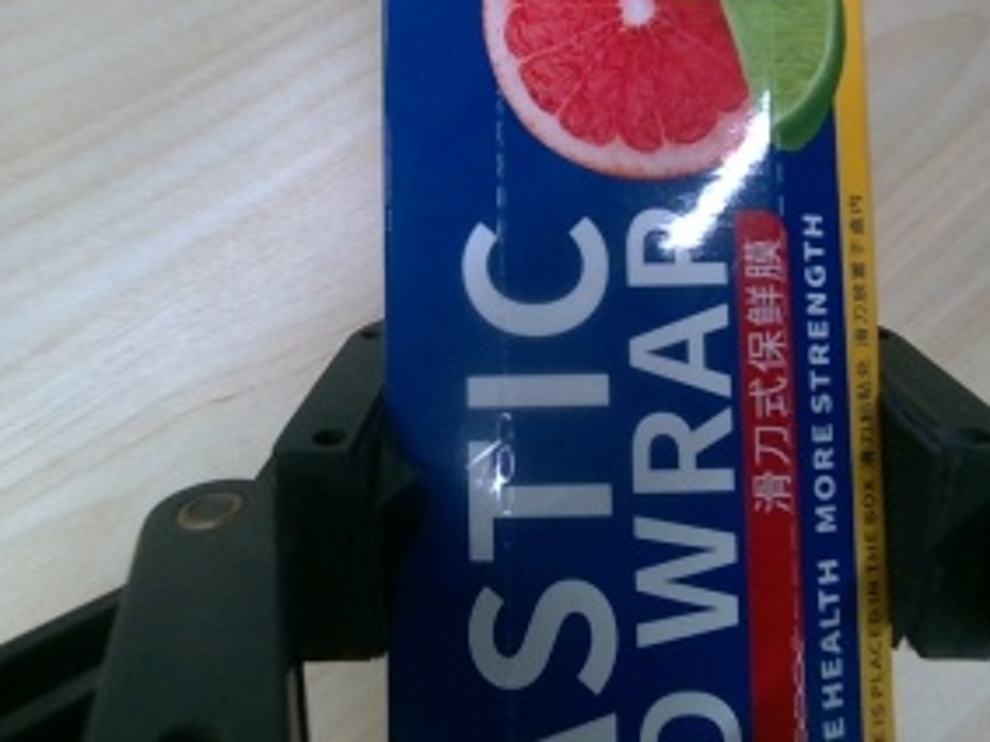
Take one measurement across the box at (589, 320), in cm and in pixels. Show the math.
Real size ≈ 4.7 cm
Edge pixels: (389, 323), (872, 317)
Apparent size = √((872 - 389)² + (323 - 317)²) = 483 px
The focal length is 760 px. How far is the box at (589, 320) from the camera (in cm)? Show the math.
Distance from the camera = focal length · real size / apparent size = 760 · 4.7 / 483 = 7.4 cm
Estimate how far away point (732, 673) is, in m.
0.07
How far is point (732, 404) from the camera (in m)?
0.07
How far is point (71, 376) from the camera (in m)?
0.14
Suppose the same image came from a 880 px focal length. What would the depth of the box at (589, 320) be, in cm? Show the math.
Distance from the camera = focal length · real size / apparent size = 880 · 4.7 / 483 = 8.6 cm
